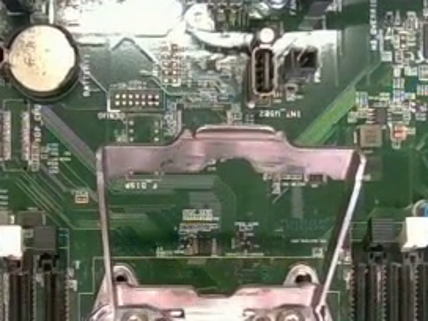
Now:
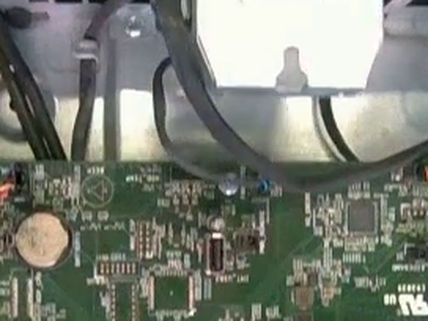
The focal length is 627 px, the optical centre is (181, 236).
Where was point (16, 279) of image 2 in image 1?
[9, 112]
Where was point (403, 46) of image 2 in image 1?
out of view
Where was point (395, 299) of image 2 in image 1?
out of view
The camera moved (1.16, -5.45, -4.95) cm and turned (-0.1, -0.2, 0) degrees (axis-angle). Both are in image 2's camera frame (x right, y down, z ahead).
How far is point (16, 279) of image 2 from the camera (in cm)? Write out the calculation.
In image 1: (9, 112)
Lens distortion: small
With the camera's turn undone = (9, 112) rotated by (0.1, 0.2, 0) degrees = (11, 111)
Parallax in y = 111 - 279 = -168 px
Pixels from centre = 111 - 236 = -125 px
Depth = (focal length * move down - pixels from centre * move ahead) / parallax = (627 * (-5.45) - (-125) * (-4.95)) / (-168) = (-3417.15 - 618.75) / (-168) = -4035.9 / (-168) = 24.0 cm
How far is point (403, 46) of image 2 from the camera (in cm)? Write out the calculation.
In image 1: out of view, so can't triangulate
Estimated depth: about 25.8 cm
